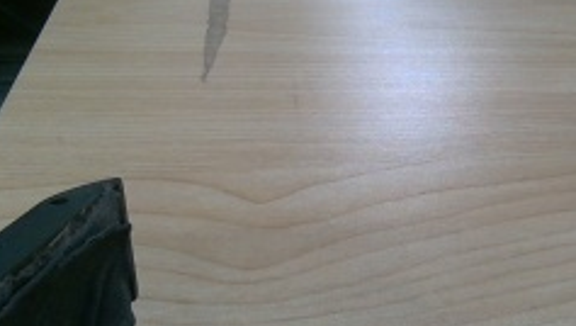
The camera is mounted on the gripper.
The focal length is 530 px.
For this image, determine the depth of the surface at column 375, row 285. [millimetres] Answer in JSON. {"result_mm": 140}
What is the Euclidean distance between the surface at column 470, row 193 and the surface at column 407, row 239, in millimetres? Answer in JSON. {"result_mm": 30}
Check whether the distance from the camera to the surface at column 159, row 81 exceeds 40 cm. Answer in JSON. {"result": false}
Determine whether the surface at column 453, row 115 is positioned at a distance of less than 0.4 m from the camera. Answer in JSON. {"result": true}
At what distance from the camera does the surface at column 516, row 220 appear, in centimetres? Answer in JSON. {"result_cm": 15.6}
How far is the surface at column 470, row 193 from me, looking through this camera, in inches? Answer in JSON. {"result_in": 6.5}
